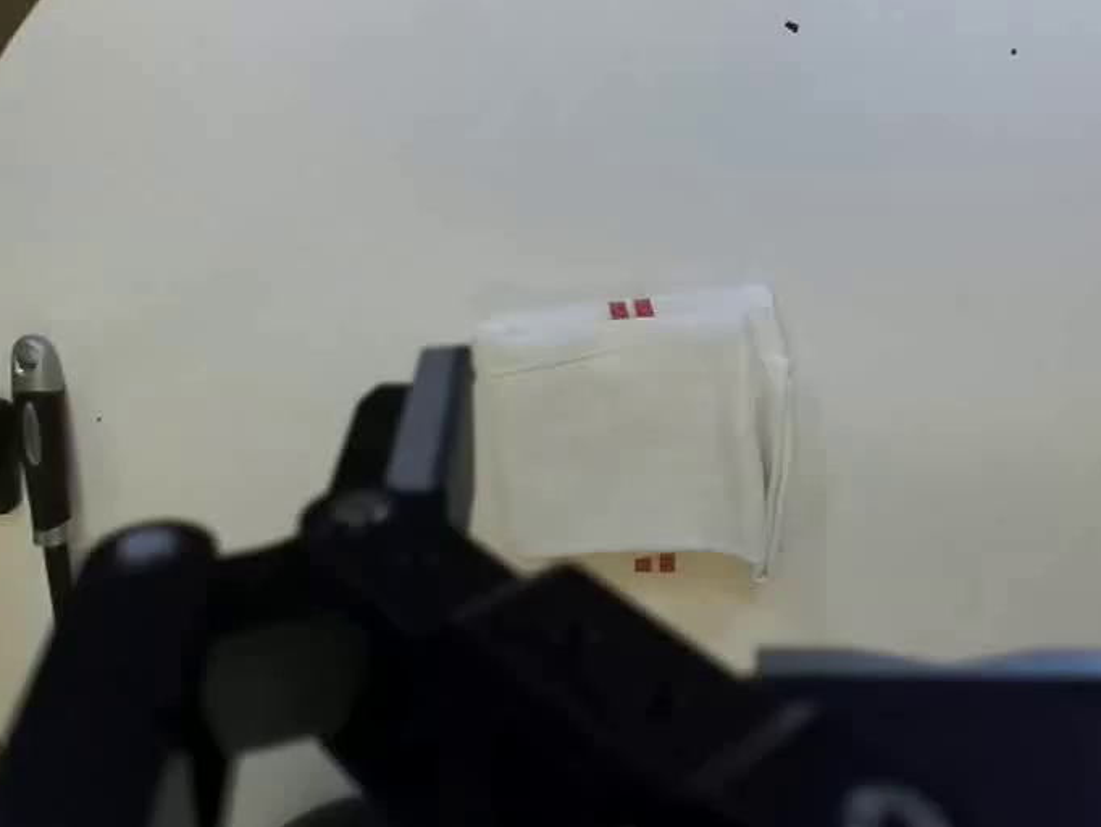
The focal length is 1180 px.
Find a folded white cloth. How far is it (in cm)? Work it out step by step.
Pixel: (619, 441)
Opposite edges: (630, 555), (632, 303)
Span in pixels = √((632 − 630)² + (555 − 303)²) = 252 px
Physical span ≈ 15.3 cm
Depth = focal length × physical span / span in pixels = 1180 × 15.3 / 252 = 71.6 cm
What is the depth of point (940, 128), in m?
0.649
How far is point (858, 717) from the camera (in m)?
0.090
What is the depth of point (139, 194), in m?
0.693
